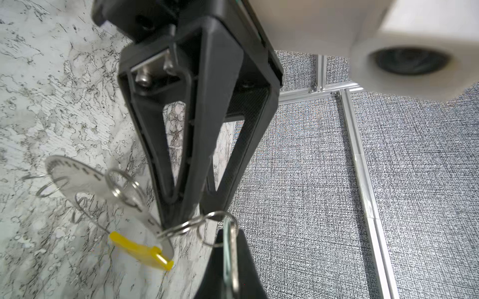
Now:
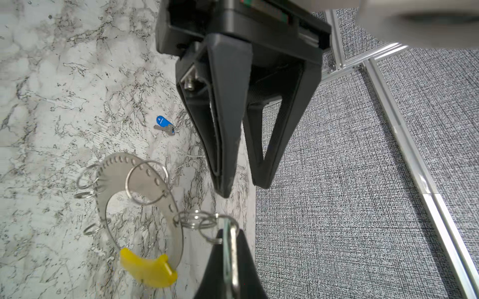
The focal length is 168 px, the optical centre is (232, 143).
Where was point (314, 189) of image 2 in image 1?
[278, 199]
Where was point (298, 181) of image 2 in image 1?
[265, 188]
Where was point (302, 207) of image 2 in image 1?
[264, 214]
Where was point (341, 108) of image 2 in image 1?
[314, 127]
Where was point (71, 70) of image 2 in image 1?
[24, 8]
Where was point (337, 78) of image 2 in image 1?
[315, 99]
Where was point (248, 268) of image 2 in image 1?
on the gripper
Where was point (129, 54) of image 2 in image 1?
hidden
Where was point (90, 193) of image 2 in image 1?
[27, 169]
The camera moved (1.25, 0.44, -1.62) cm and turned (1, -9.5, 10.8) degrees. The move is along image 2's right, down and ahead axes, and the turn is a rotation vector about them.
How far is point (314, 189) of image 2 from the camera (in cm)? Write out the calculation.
Same point in image 1: (278, 199)
Lens distortion: small
Without the rotation = (278, 199) rotated by (-1, 9.5, -10.8) degrees = (321, 193)
Shift in x = 321 - 314 = 7 px, too small to triangulate
Depth ~ 58.6 cm
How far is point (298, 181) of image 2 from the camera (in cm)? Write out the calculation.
Same point in image 1: (265, 188)
Lens distortion: small
Without the rotation = (265, 188) rotated by (-1, 9.5, -10.8) degrees = (304, 183)
Shift in x = 304 - 298 = 6 px, too small to triangulate
Depth ~ 62.9 cm
